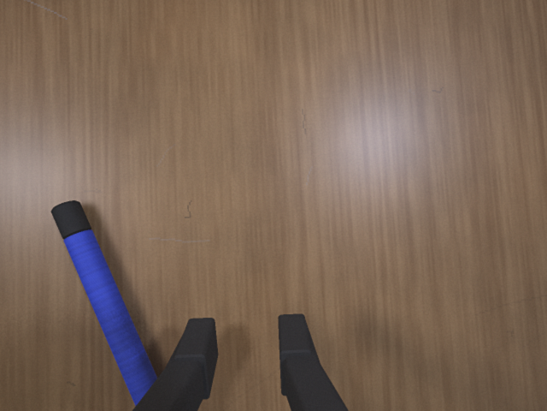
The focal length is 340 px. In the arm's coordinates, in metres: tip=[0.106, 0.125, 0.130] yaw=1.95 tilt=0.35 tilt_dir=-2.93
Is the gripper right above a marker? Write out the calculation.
Marker: at (105, 298)
Spot straight below the gripper: (249, 305)
Error right in the picture ≈ -0.060 m
Error up in the picture ≈ 0.009 m
Picture right, in the arm's axes = (cos(yaw), sin(yaw)) = (cos(1.95), sin(1.95)) = (-0.370, 0.929)
Picture up, in the arm's axes = (-sin(yaw), cos(yaw)) = (-0.929, -0.370)
Move = error right × picture right + error up × picture up = -0.060 × (-0.370, 0.929) + 0.009 × (-0.929, -0.370) = (0.014, -0.059) m
Target = tip + move = (0.106, 0.125) + (0.014, -0.059) = (0.120, 0.066) m
Length of the move = √(0.014² + (-0.059)²) = 0.061 m
Lined up (within 0.02 m)? 0.061 ≥ 0.02, so no
